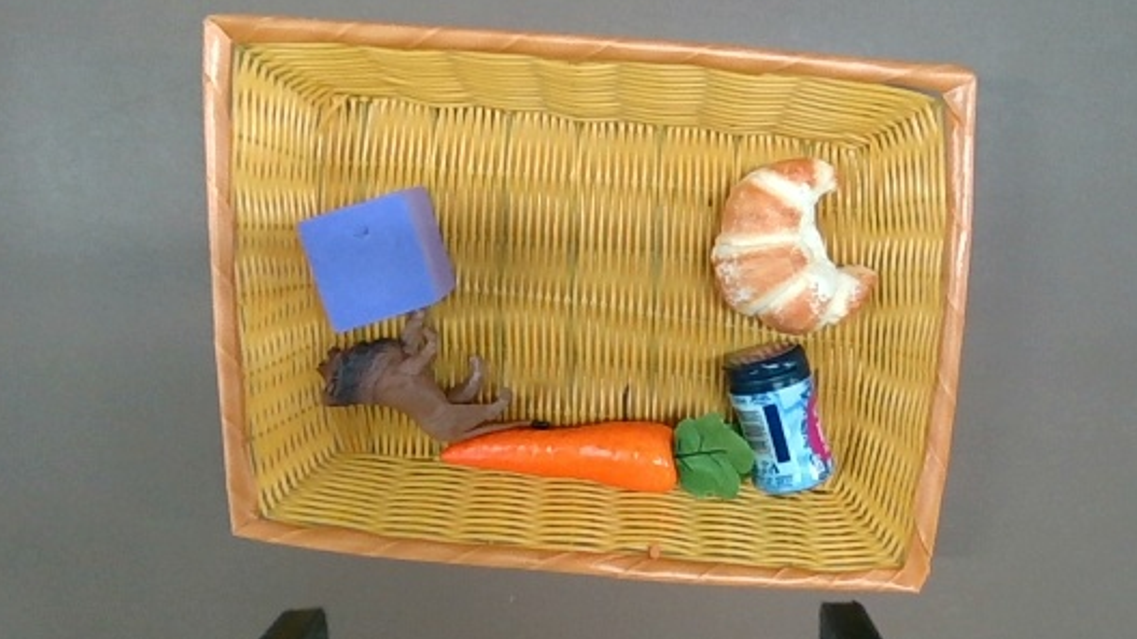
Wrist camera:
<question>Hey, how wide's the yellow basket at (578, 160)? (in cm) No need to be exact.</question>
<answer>around 39 cm</answer>
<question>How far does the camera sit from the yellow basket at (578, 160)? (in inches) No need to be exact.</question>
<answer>around 19 in</answer>
